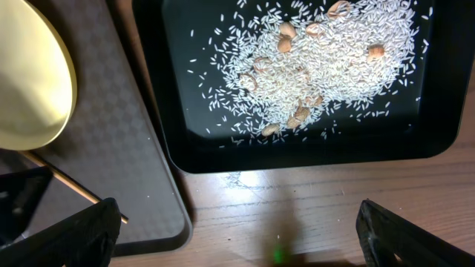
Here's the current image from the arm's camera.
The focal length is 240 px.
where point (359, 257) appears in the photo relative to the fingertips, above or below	Below.
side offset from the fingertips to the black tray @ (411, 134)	Right: 18.6 cm.
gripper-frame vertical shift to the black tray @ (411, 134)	Down: 3.6 cm.
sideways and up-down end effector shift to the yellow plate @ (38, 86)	Left: 23.0 cm, up: 0.5 cm.
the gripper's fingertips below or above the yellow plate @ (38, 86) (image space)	Below.
